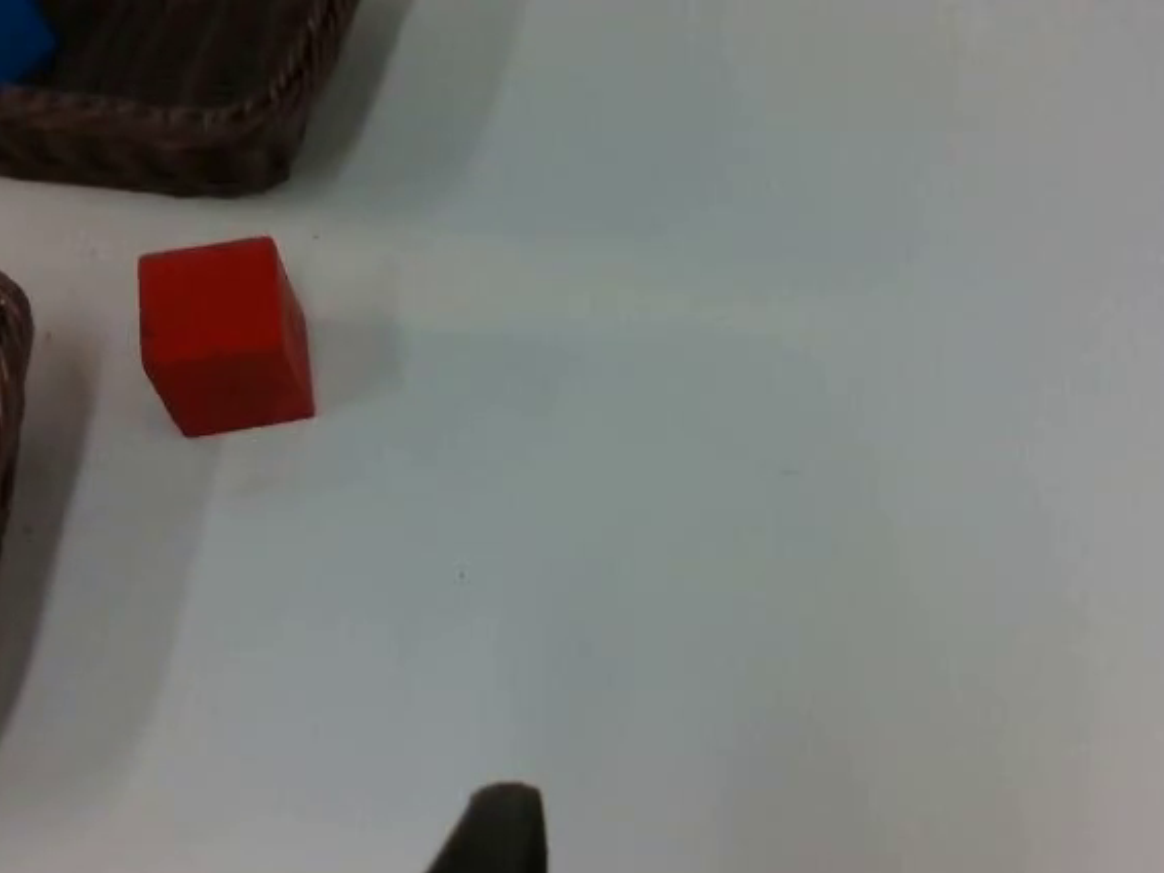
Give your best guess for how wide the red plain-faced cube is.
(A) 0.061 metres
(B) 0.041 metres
(A) 0.061 metres
